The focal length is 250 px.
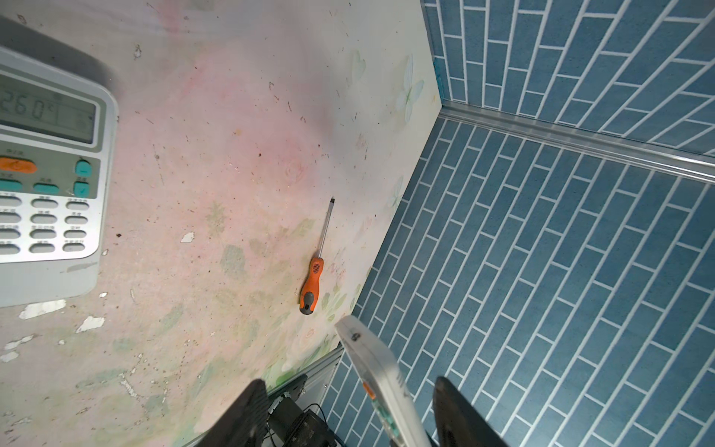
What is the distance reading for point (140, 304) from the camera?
23.1cm

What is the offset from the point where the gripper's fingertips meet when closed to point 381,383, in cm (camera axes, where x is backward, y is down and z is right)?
(-3.2, 1.5, 1.8)

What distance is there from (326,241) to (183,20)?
32.6cm

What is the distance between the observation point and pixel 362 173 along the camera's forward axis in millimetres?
467

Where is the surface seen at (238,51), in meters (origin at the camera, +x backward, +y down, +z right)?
(-0.213, -0.153, -0.093)

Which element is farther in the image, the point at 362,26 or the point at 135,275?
the point at 362,26

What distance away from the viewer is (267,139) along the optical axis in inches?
10.67

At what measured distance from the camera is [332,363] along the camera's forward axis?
31.09 inches

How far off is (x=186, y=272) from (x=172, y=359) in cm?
10.6

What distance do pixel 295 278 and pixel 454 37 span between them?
1.702ft

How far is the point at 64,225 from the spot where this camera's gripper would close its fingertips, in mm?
199

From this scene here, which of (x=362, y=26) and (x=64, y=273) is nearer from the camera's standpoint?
(x=64, y=273)

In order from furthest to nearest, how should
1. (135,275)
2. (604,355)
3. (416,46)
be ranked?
(604,355)
(416,46)
(135,275)

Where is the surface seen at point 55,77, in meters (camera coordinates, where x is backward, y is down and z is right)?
(-0.133, -0.083, -0.154)

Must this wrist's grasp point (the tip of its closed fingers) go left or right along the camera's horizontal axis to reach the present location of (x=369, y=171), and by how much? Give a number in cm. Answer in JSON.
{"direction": "right", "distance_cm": 4.3}

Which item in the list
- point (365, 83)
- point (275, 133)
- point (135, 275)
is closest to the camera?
point (135, 275)

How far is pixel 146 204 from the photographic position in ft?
0.667

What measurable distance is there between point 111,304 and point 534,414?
0.812 metres

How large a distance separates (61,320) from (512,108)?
0.824 metres

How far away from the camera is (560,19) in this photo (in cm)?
36.3

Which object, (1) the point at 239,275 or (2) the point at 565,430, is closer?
(1) the point at 239,275

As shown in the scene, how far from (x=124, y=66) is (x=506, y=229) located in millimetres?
729

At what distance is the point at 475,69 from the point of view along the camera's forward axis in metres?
0.533

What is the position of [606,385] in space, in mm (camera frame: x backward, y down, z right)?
(-535, 281, 556)

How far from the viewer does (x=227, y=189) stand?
10.05 inches

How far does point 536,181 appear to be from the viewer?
2.018ft

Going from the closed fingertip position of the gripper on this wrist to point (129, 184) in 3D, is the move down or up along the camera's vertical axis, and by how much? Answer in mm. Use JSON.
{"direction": "up", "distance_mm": 93}
